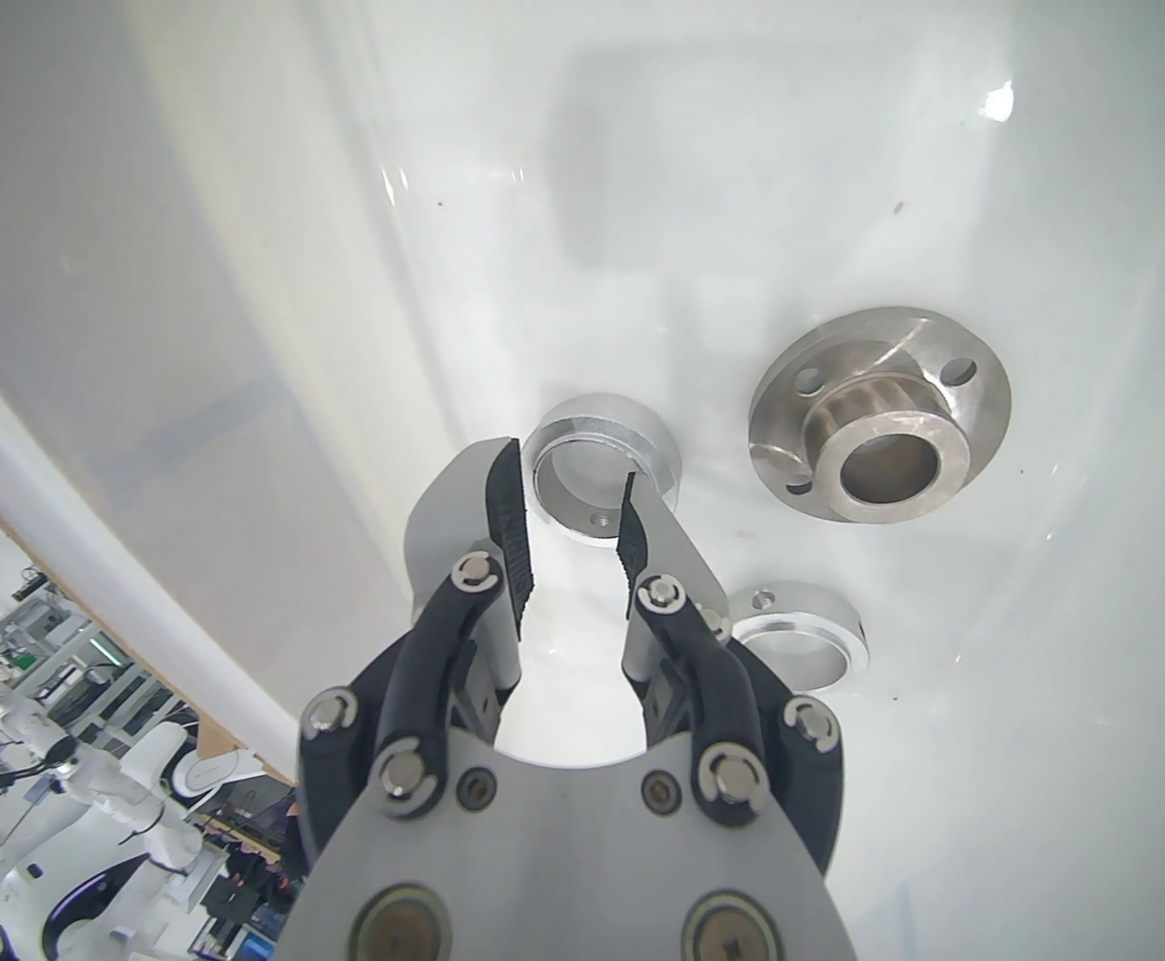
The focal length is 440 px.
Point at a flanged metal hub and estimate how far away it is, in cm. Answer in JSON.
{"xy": [884, 411], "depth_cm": 8.6}
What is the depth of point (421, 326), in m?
0.13
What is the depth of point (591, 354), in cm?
12.2
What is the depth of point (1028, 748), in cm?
15.8
